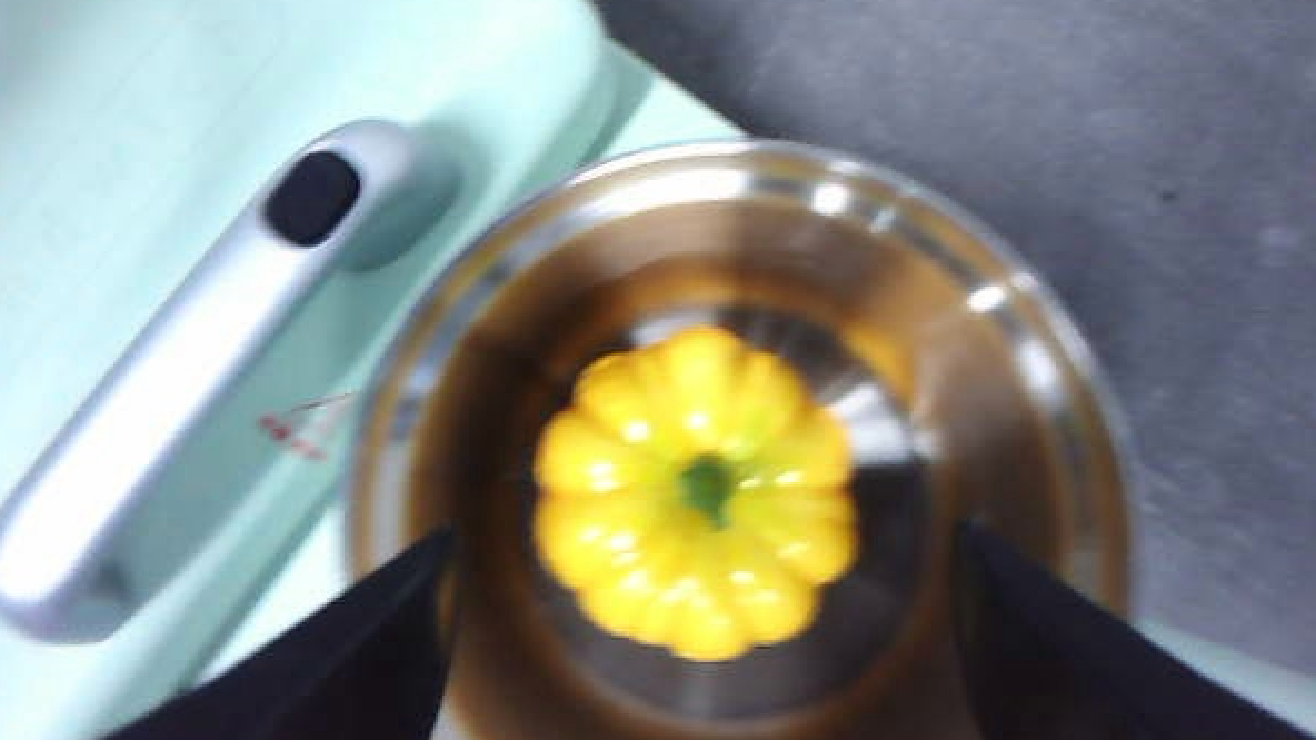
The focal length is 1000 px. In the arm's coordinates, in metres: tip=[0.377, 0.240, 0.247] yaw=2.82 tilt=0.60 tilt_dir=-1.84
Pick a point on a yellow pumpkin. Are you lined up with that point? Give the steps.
Yellow pumpkin: at (694, 492)
Going straight down, the gripper lands at: (716, 556)
Error right in the picture ~ -0.005 m
Error up in the picture ~ 0.014 m
Picture right, in the arm's axes = (cos(yaw), sin(yaw)) = (cos(2.82), sin(2.82)) = (-0.949, 0.316)
Picture up, in the arm's axes = (-sin(yaw), cos(yaw)) = (-0.316, -0.949)
Move = error right * picture right + error up * picture up = -0.005 * (-0.949, 0.316) + 0.014 * (-0.316, -0.949) = (0.000, -0.015) m
Target = tip + move = (0.377, 0.240) + (0.000, -0.015) = (0.377, 0.225) m
Distance to move = sqrt(0.000**2 + (-0.015)**2) = 0.015 m
Lined up (within 0.02 m)? 0.015 < 0.02, so yes
